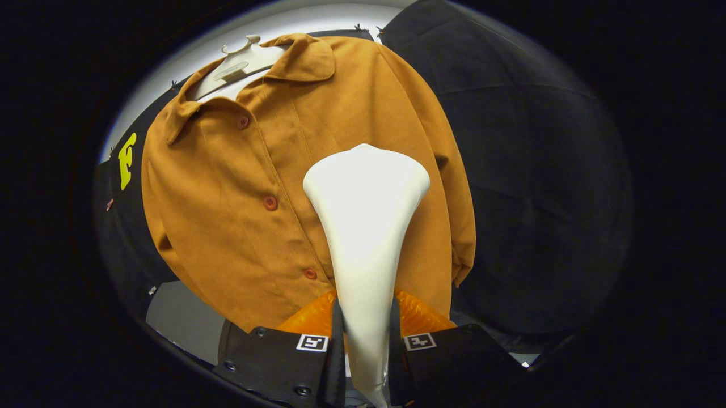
Of the surface at (331,281) and the surface at (524,225), which sits deeper in the scene?
the surface at (524,225)
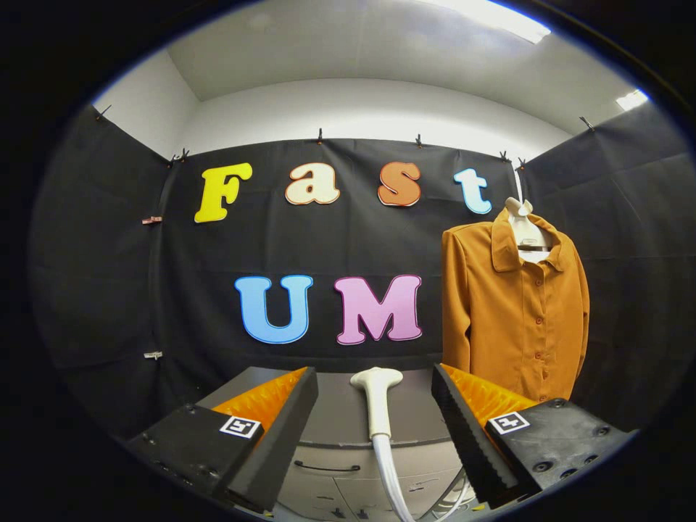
Of the surface at (516,269) and the surface at (454,138), which sits deeper in the scene?
the surface at (454,138)
